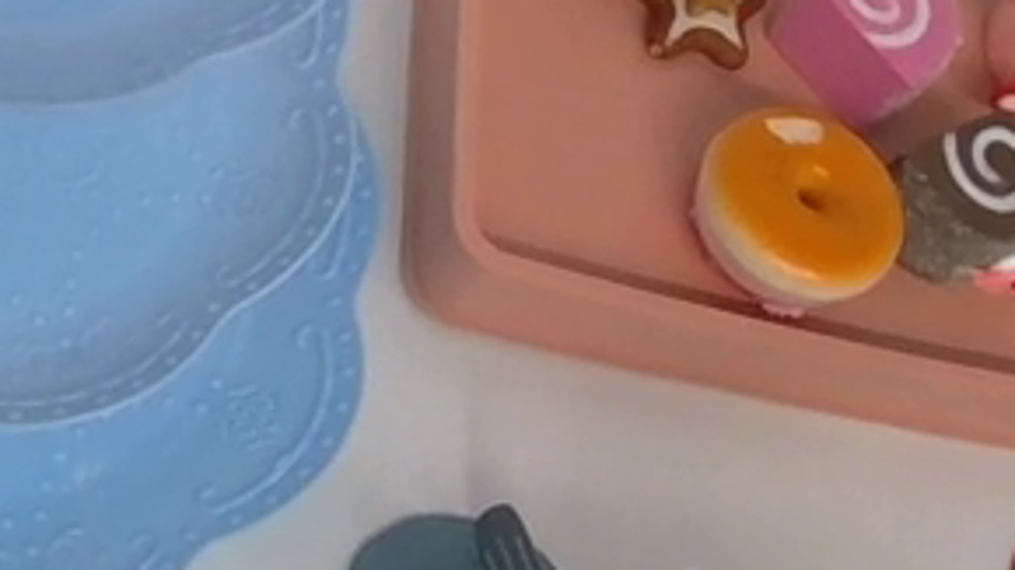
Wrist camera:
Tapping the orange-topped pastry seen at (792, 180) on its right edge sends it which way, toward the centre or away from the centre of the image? toward the centre
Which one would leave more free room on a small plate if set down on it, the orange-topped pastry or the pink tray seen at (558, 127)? the orange-topped pastry
